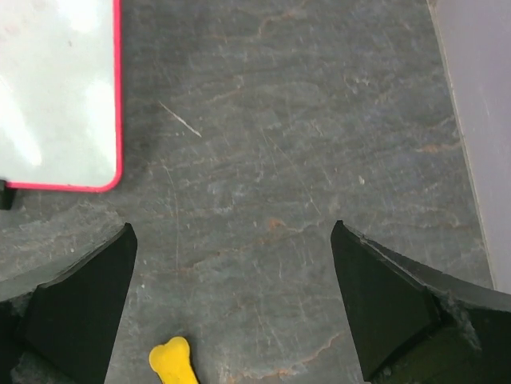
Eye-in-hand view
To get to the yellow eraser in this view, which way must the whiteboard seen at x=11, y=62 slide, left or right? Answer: Right
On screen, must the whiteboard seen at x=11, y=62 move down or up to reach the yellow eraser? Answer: Down
